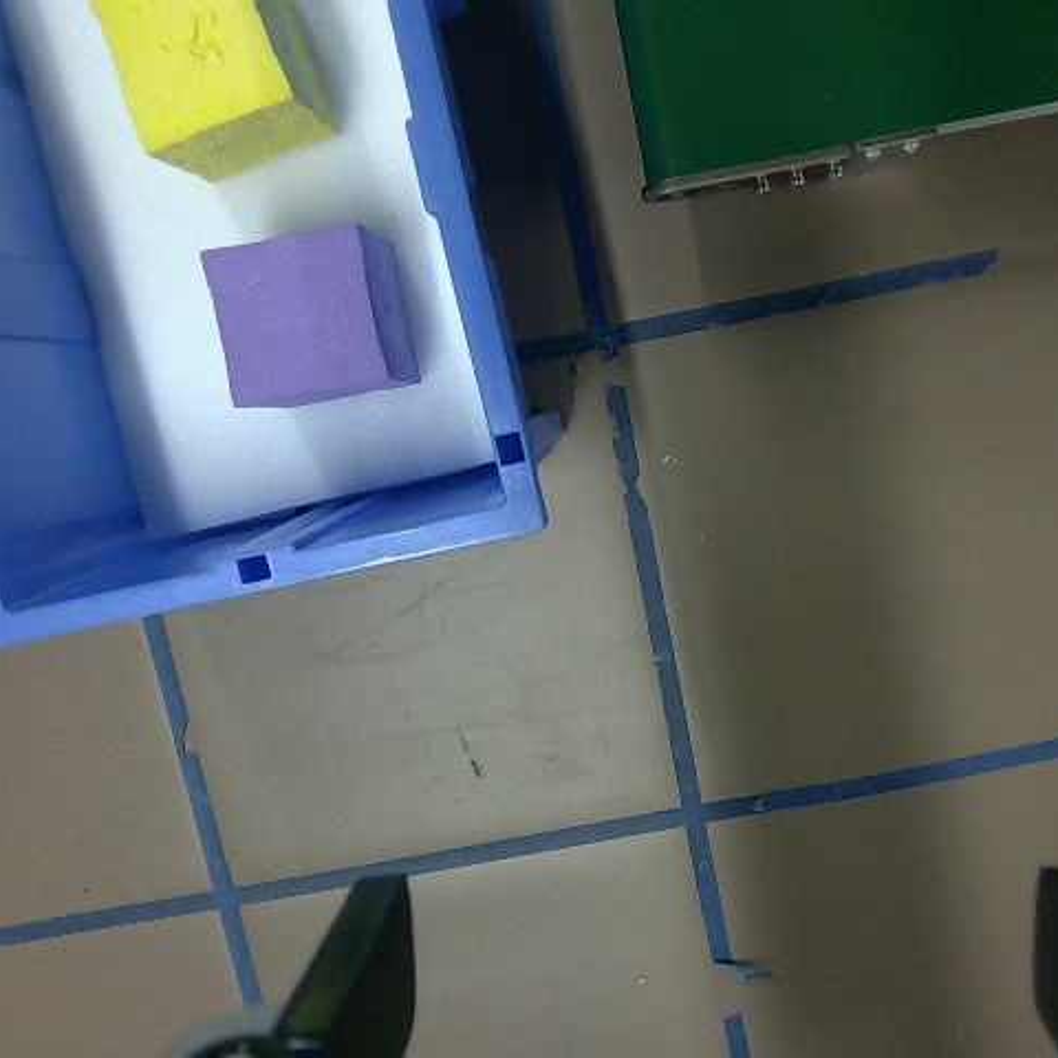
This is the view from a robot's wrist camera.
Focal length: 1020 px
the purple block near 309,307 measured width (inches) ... 2.9
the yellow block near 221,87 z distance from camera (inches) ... 15.1
